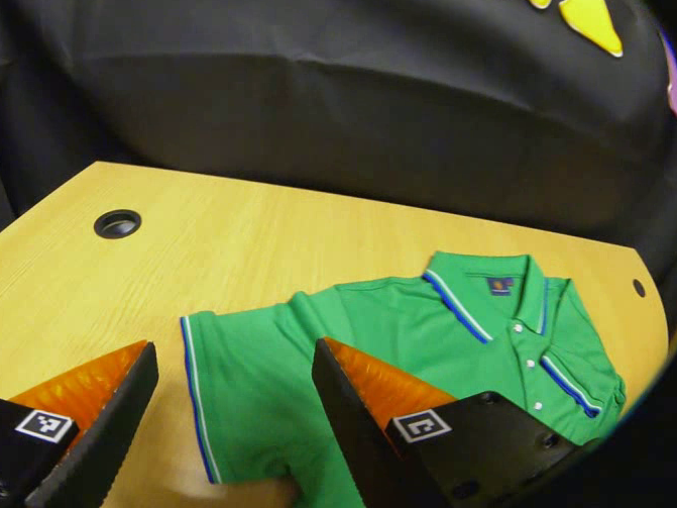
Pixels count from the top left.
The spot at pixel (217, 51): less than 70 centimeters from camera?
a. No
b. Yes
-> b
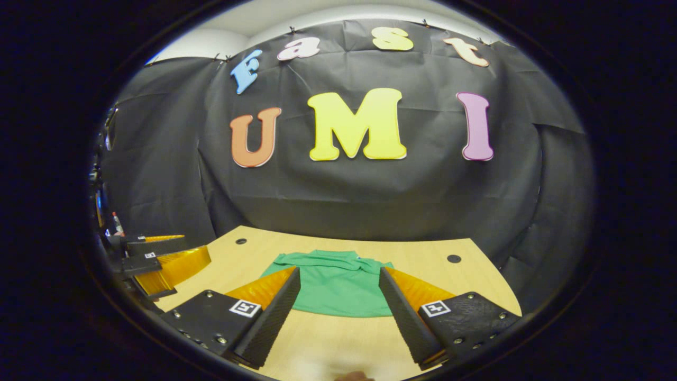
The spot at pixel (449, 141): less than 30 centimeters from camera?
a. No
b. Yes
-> a
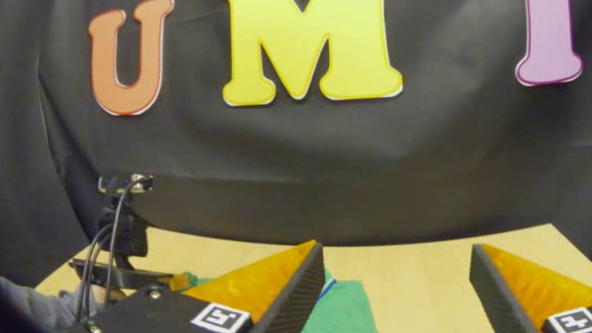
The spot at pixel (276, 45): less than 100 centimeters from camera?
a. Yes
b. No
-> a
